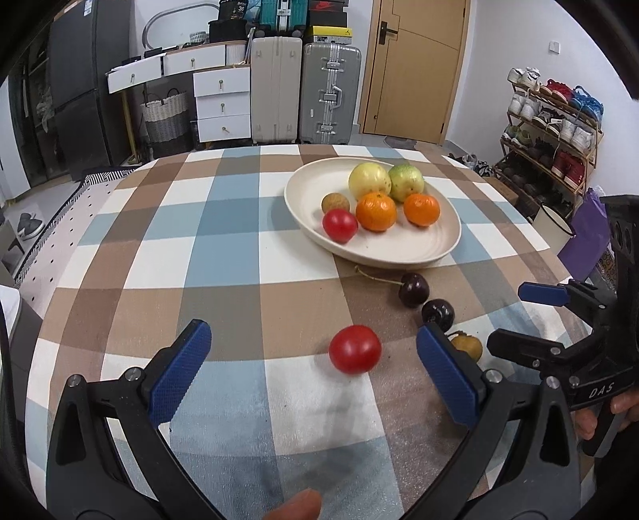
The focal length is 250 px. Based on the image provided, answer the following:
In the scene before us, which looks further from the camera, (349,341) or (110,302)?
(110,302)

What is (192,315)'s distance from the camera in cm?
19.2

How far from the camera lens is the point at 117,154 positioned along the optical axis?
1.51 meters

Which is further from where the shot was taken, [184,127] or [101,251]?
[184,127]

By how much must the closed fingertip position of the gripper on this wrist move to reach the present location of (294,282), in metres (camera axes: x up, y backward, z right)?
(0.005, -0.099, -0.017)

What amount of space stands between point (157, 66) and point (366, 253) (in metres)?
1.73

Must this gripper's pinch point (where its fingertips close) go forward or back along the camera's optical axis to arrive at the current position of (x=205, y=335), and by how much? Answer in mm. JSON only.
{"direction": "back", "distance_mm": 29}

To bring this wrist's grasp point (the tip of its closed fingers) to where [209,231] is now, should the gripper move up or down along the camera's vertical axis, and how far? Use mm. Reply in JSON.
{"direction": "up", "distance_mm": 57}

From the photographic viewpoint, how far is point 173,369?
71mm

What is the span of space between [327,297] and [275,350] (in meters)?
0.07

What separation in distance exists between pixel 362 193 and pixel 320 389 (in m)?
0.23

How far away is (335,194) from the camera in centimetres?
28.2

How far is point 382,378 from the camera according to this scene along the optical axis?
167 millimetres

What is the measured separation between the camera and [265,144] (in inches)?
62.25

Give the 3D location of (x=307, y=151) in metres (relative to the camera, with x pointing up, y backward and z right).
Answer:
(0.196, -0.458, -0.009)

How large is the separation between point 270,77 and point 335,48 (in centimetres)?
45.8

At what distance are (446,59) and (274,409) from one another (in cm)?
318.3

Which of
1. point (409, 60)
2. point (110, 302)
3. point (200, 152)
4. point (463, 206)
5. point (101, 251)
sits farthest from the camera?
point (409, 60)

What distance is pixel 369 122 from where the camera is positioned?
7.724ft

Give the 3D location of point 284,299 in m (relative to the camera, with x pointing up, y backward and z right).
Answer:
(-0.043, -0.216, -0.025)

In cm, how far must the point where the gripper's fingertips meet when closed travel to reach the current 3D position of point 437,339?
6.7

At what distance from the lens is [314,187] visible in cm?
33.7

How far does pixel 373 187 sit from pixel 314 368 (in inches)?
8.61

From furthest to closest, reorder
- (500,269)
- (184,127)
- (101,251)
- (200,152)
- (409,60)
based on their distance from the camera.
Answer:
1. (409,60)
2. (184,127)
3. (200,152)
4. (500,269)
5. (101,251)

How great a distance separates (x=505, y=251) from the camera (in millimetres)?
294

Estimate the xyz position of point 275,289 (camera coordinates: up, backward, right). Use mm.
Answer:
(-35, -223, -34)

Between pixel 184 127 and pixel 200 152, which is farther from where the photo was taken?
pixel 184 127
